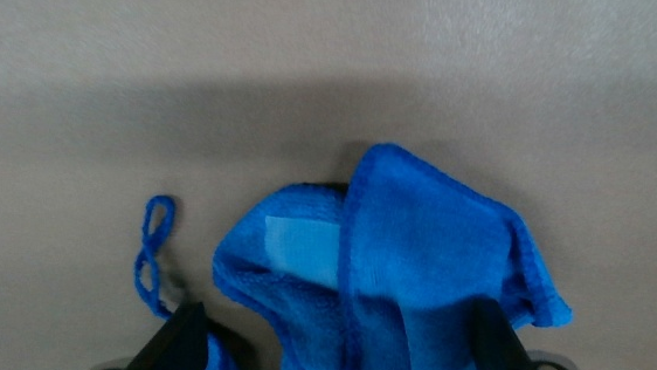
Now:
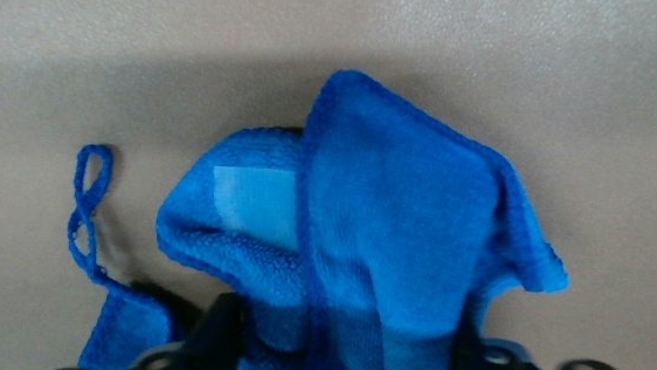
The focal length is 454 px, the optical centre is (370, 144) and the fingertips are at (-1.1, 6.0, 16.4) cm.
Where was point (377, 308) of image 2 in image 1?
[406, 342]
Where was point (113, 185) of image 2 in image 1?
[174, 230]
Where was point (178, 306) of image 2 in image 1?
[226, 337]
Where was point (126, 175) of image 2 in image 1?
[186, 221]
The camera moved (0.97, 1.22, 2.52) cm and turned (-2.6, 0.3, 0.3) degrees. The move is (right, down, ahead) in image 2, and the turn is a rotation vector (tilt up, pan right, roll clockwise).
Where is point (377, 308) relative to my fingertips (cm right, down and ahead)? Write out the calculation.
Same point in image 1: (406, 342)
Lens distortion: small
With the camera's turn undone = (406, 342) rotated by (2.6, -0.3, -0.3) degrees = (404, 318)
Shift in x = 404 - 377 = 27 px
Pixels from centre = 404 - 370 = 34 px
Depth = (focal length · move right - pixels from centre · move ahead) / shift = (454 · 0.97 - 34 · 2.52) / 27 = (440.38 - 85.68) / 27 = 354.7 / 27 = 13.1 cm
Right of the camera = (x - centre x) · depth / focal length = (377 - 370) · 13.1 / 454 = 0.2 cm
Down from the camera = (y - centre y) · depth / focal length = (308 - 144) · 13.1 / 454 = 4.7 cm
Offset = (right, down, depth) - fingertips = (0.2, 4.7, 13.1) - (-1.1, 6.0, 16.4) = (1.3, -1.3, -3.3) cm
Is that point where the fingertips would close? maybe
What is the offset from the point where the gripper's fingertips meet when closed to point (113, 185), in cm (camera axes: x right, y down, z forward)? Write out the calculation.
Same point in image 1: (174, 230)
Lens distortion: small
With the camera's turn undone = (174, 230) rotated by (2.6, -0.3, -0.3) degrees = (173, 210)
Shift in x = 173 - 113 = 60 px
Pixels from centre = 173 - 370 = -197 px
Depth = (focal length · move right - pixels from centre · move ahead) / shift = (454 · 0.97 - (-197) · 2.52) / 60 = (440.38 - (-496.44)) / 60 = 936.82 / 60 = 15.6 cm
Right of the camera = (x - centre x) · depth / focal length = (113 - 370) · 15.6 / 454 = -8.8 cm
Down from the camera = (y - centre y) · depth / focal length = (185 - 144) · 15.6 / 454 = 1.4 cm
Offset = (right, down, depth) - fingertips = (-8.8, 1.4, 15.6) - (-1.1, 6.0, 16.4) = (-7.7, -4.6, -0.8) cm
Is that point where the fingertips would close? no
